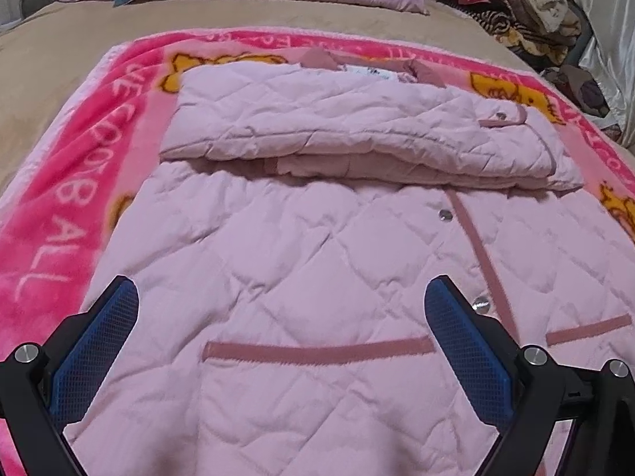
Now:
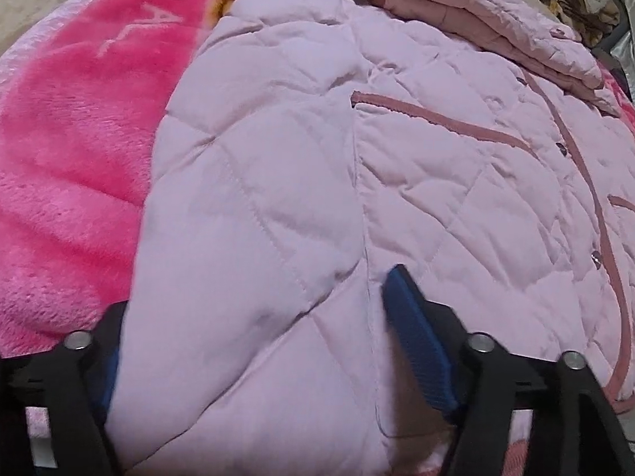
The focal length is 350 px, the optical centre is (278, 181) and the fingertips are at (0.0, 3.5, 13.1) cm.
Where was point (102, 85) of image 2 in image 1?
[23, 332]
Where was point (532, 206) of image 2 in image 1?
[395, 427]
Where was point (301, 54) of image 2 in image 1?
[155, 316]
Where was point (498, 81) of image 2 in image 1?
[405, 243]
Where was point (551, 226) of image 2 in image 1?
[429, 434]
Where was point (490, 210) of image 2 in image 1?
[332, 450]
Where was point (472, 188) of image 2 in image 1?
[315, 433]
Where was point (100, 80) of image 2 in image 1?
[20, 326]
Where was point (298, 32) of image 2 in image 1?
[158, 279]
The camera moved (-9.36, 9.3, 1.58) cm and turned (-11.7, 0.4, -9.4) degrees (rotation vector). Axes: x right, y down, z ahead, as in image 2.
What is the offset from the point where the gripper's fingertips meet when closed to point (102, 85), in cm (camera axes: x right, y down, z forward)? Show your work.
Same point in image 1: (23, 332)
Lens distortion: too large to triangulate
Estimated depth ≈ 18.0 cm
Right of the camera ≈ -10.2 cm
Down from the camera ≈ -5.6 cm
From the fingertips = (right, down, depth) - fingertips = (-10.2, -5.6, 18.0) - (0.0, 3.5, 13.1) = (-10.2, -9.1, 4.9) cm
Between the fingers? no
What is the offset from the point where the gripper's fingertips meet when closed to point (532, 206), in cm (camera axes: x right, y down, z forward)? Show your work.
Same point in image 1: (395, 427)
Lens distortion: too large to triangulate
Estimated depth ≈ 14.9 cm
Right of the camera ≈ 13.5 cm
Down from the camera ≈ 1.4 cm
From the fingertips = (right, down, depth) - fingertips = (13.5, 1.4, 14.9) - (0.0, 3.5, 13.1) = (13.5, -2.1, 1.8) cm
Between the fingers? no
